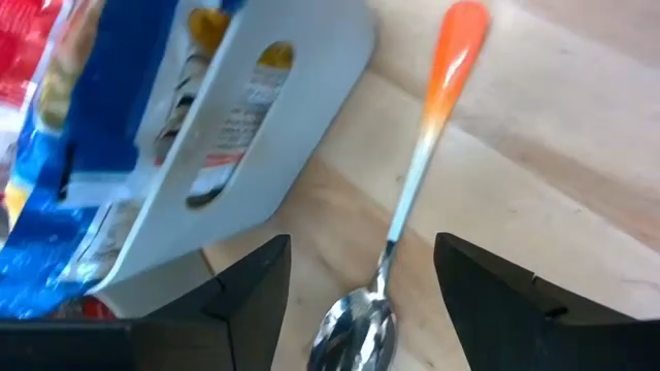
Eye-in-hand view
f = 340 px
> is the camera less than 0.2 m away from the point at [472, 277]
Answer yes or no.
Yes
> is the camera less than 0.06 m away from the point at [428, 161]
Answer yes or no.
No
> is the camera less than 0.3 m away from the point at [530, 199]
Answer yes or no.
Yes
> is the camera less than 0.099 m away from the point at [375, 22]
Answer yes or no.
No
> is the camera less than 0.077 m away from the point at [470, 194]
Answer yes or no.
No
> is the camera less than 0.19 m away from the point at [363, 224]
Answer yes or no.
Yes
